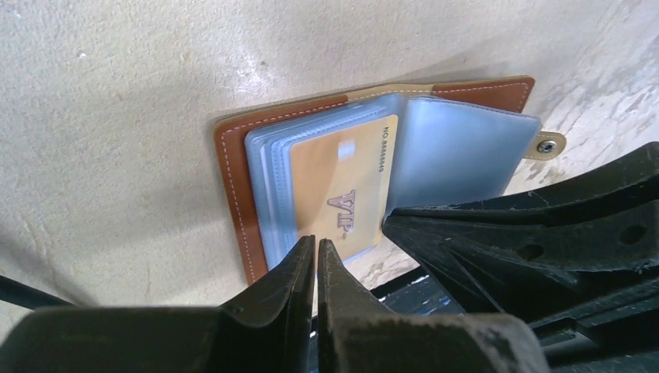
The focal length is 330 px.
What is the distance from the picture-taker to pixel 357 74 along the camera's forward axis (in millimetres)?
142

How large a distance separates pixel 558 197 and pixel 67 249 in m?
0.197

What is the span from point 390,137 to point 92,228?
0.129m

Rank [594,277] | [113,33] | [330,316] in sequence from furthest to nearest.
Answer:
1. [594,277]
2. [113,33]
3. [330,316]

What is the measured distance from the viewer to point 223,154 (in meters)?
0.131

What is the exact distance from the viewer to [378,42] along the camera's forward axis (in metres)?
0.138

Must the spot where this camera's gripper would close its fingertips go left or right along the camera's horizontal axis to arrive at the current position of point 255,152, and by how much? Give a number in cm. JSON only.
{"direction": "left", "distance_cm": 2.3}

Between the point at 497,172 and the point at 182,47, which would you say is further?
the point at 497,172

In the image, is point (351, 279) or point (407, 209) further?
point (407, 209)

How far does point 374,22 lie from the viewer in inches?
5.19

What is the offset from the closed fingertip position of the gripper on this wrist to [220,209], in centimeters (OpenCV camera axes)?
(-4.3, -1.5, 0.0)

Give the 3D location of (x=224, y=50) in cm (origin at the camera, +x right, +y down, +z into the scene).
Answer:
(-3.7, -4.7, 11.2)

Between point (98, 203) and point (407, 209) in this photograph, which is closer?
point (98, 203)

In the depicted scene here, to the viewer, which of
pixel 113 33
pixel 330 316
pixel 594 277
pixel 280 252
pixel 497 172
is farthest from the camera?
pixel 497 172

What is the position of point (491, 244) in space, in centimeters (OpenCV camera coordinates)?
(6.7, 2.4, 14.3)

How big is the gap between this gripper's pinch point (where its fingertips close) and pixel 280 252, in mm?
26

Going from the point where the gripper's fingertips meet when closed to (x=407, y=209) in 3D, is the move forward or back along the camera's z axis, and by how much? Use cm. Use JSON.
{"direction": "forward", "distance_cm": 3.5}

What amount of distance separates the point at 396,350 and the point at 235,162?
4.57 inches

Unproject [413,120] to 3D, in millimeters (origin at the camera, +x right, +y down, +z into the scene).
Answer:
(37, -32, 157)

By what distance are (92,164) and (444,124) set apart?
14.7 centimetres

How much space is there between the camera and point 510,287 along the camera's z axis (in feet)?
0.500

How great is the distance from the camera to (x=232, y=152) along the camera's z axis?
131mm

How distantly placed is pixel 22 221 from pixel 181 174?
5.2 centimetres

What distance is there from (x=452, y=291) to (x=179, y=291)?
0.464 ft

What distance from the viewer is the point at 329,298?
8.1 cm

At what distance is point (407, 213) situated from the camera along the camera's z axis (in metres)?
0.183

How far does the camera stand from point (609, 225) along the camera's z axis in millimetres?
113
